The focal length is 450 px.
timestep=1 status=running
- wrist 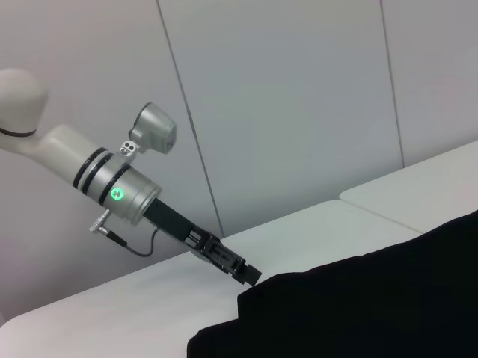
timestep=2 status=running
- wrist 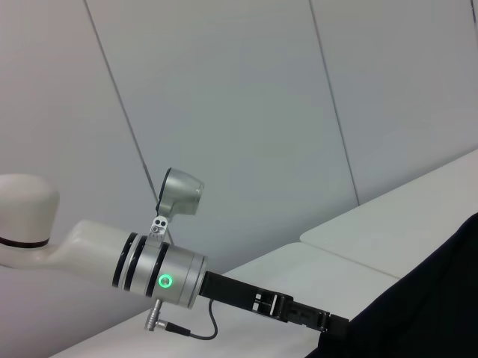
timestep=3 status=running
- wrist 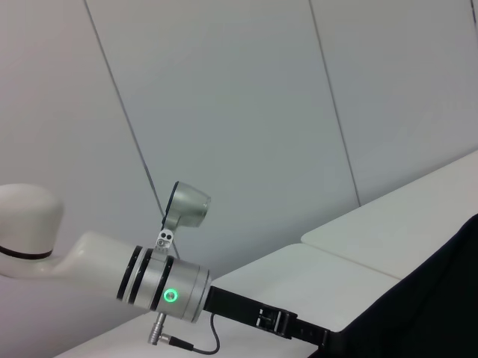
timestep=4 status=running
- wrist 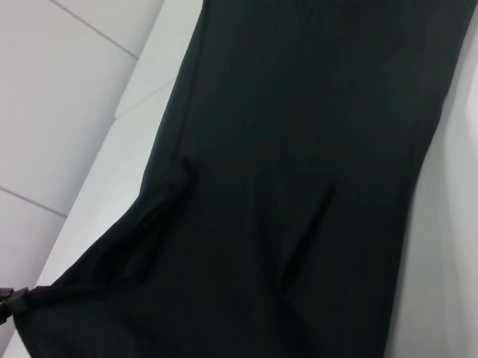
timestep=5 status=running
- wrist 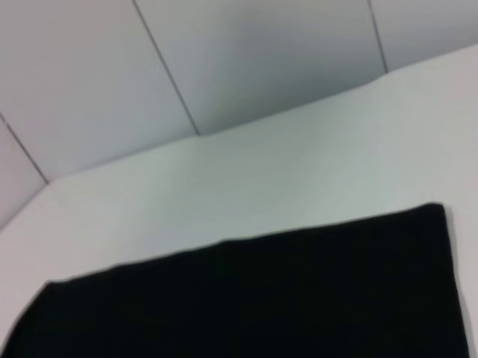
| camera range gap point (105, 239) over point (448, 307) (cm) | 34.9 |
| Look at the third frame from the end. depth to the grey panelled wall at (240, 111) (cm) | 82.7 |
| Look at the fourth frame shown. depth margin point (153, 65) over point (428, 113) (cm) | 57.6 |
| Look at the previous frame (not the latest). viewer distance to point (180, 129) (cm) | 58.9 |
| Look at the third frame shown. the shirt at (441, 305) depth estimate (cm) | 51.5 |
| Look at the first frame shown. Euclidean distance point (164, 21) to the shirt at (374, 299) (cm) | 52.7 |
